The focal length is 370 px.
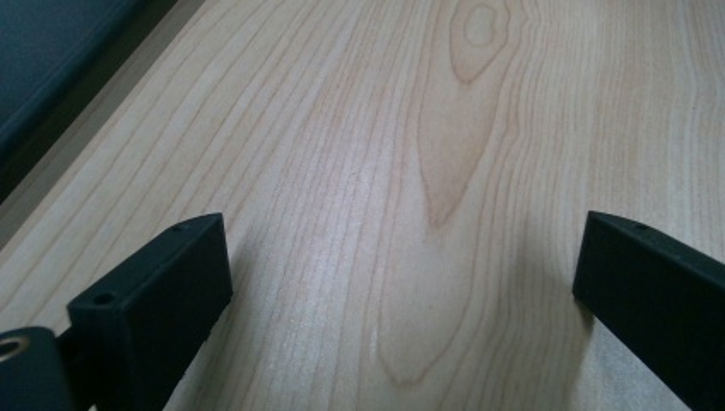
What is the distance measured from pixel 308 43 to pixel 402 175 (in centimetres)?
6.1

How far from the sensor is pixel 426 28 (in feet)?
0.428

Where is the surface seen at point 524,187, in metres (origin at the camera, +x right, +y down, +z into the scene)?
(0.044, -0.005, 0.100)

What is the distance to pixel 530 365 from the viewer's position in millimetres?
77

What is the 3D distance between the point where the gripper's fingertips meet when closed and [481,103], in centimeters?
4.7

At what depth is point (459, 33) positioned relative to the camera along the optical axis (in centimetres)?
13.0

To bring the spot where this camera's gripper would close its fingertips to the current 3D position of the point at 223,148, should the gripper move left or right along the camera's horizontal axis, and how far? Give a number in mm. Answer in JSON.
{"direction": "left", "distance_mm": 48}

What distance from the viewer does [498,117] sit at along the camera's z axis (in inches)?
4.39

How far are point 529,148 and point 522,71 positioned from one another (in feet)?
0.103

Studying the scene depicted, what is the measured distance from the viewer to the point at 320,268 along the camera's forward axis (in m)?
0.088

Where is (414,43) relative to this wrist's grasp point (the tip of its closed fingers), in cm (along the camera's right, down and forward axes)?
(0.8, -6.3, 1.3)

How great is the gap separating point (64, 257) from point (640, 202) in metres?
0.149

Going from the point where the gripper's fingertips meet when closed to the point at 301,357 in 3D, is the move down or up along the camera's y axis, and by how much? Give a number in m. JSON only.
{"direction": "down", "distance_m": 0.025}

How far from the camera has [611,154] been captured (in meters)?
0.105

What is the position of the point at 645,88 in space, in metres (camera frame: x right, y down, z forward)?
(0.091, -0.038, 0.118)

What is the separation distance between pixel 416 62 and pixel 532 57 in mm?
39

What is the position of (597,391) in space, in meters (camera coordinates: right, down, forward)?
(0.048, 0.038, 0.076)

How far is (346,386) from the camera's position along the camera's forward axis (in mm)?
81

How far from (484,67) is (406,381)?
9.8 centimetres

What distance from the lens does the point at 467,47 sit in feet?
0.413

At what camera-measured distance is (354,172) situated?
0.103 meters

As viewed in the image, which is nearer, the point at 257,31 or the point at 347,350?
the point at 347,350

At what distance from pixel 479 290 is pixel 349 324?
0.032 meters
